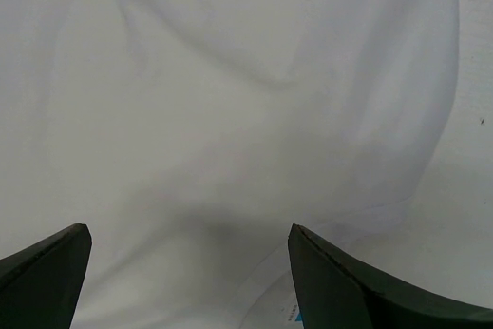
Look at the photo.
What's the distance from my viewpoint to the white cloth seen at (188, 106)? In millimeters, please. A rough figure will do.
231mm
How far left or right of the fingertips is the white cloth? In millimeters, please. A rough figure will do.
left: 4mm
